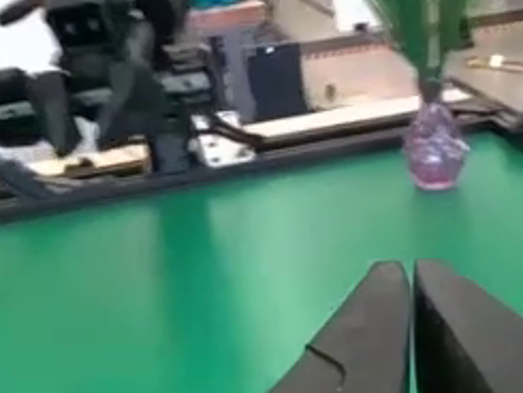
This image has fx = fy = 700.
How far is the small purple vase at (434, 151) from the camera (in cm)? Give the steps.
True size ≈ 8.5 cm
Edges: (423, 189), (448, 105)
Apparent size = √((448 - 423)² + (189 - 105)²) = 88 px
Depth = focal length × true size / apparent size = 700 × 8.5 / 88 = 67.6 cm
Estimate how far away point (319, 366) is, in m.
0.070
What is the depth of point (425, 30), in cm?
61.5
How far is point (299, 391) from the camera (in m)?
0.065
